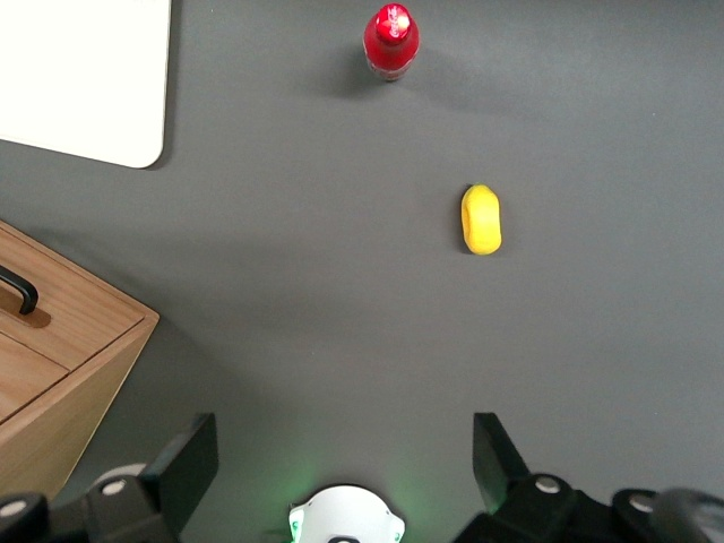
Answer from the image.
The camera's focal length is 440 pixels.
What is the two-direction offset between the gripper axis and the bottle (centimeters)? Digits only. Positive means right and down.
2.7, -21.1
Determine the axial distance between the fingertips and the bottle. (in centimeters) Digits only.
20.4
